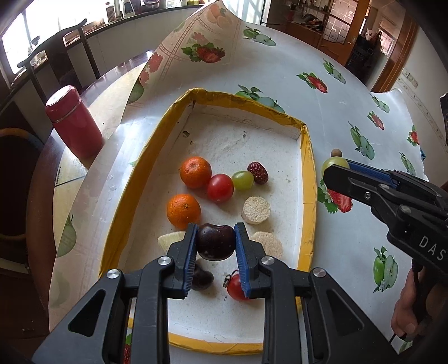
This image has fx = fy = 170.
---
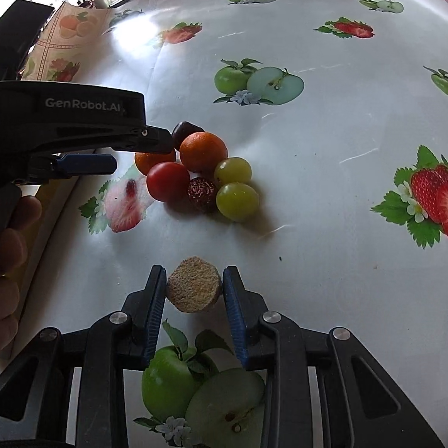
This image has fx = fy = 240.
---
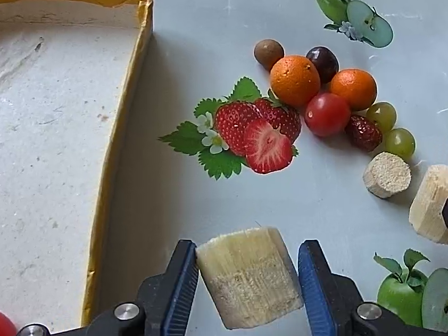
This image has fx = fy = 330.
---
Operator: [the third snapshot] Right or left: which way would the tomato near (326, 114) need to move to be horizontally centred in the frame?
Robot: left
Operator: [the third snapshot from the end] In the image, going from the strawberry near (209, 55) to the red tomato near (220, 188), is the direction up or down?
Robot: down
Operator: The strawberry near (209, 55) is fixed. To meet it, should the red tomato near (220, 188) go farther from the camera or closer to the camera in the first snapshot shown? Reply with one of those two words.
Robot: farther
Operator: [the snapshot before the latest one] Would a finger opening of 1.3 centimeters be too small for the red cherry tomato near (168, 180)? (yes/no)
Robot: yes
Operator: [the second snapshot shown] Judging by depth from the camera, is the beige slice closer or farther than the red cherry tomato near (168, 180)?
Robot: closer
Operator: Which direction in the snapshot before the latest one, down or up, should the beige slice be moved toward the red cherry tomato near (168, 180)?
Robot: up
